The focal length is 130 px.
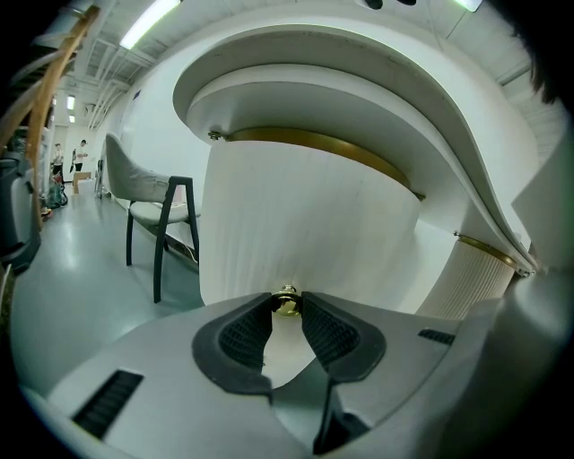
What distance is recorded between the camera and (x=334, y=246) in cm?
11.2

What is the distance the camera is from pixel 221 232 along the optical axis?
12.8 centimetres

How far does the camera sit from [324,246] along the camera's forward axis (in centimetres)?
11.2

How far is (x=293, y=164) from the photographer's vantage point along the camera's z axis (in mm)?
103

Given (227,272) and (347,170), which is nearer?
(347,170)

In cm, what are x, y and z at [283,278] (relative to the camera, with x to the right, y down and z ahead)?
(-0.3, 4.7, 11.7)

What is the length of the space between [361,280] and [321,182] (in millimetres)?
102

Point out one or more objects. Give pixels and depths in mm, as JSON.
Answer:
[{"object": "small brass knob", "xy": [287, 301], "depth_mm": 106}]

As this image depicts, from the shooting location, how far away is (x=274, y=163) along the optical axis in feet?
0.346

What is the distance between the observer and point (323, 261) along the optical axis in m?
0.114

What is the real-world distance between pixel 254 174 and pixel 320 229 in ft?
0.239

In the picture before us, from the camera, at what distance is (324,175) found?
0.337 ft

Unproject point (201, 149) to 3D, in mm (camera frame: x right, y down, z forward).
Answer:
(-564, -508, 738)

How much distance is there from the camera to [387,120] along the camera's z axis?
0.247ft

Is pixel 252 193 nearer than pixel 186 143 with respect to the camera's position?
Yes

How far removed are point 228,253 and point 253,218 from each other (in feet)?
0.153

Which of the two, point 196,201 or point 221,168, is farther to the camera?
point 196,201

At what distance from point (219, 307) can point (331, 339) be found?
7.8 cm
